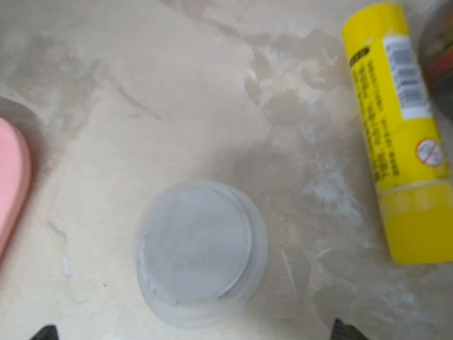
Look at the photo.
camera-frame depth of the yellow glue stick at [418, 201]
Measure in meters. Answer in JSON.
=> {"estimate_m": 0.118}
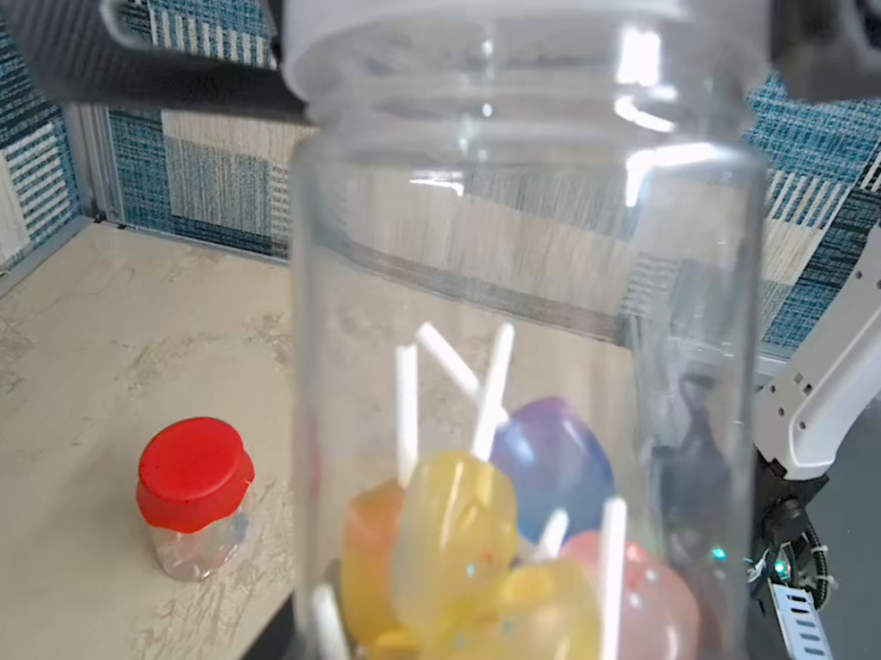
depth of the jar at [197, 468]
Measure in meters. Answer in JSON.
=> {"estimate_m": 0.409}
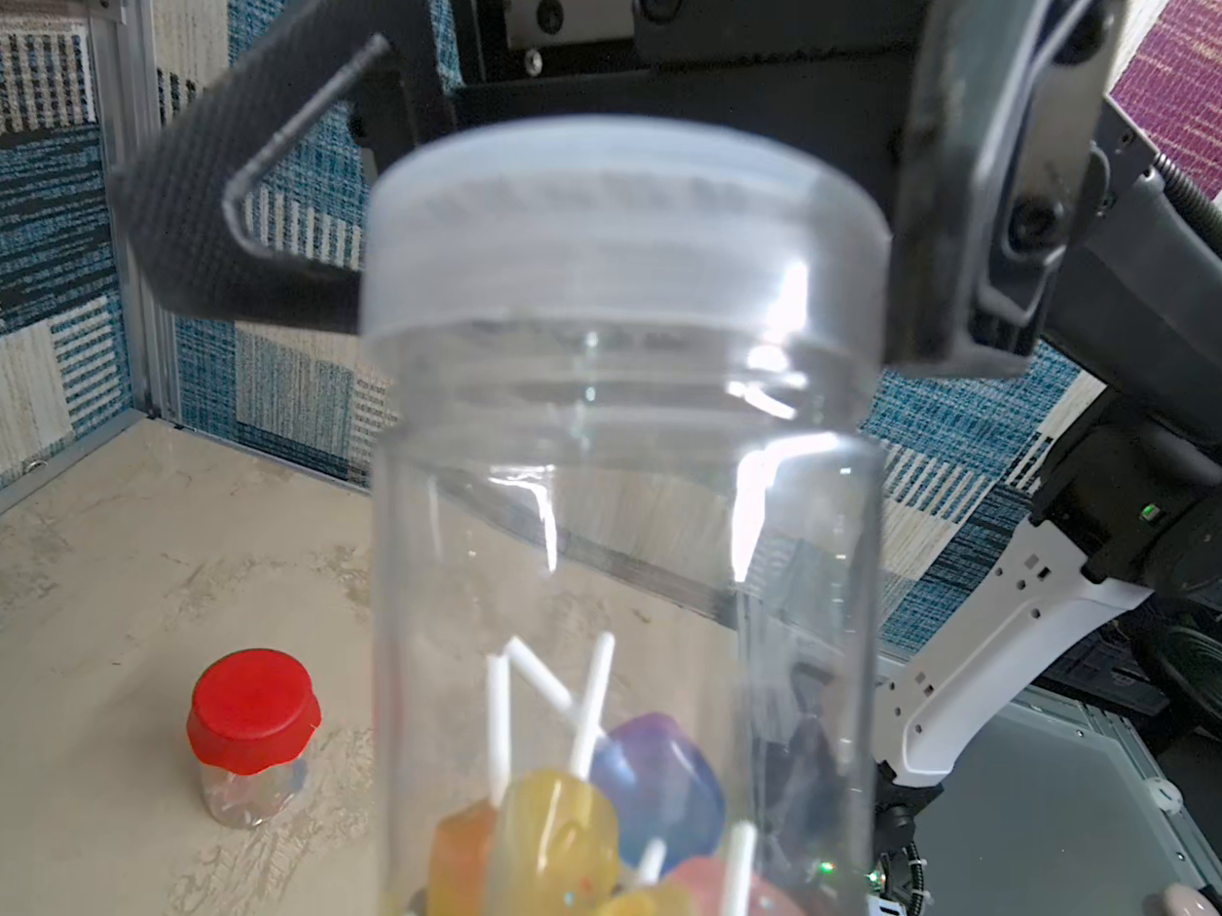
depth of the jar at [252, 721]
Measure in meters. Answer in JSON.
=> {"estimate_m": 0.387}
